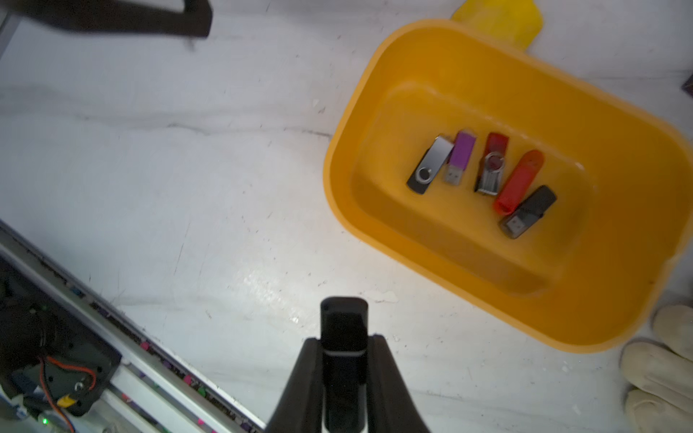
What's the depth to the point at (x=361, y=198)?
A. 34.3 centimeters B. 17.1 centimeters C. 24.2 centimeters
C.
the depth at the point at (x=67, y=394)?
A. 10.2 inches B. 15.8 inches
A.
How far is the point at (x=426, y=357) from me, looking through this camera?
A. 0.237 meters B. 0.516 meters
A.
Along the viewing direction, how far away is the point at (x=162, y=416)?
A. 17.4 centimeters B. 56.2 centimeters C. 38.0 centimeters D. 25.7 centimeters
D.
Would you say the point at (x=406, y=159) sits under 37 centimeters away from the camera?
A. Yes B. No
A.
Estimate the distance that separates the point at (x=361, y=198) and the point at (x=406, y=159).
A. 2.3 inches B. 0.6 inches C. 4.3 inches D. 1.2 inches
A.
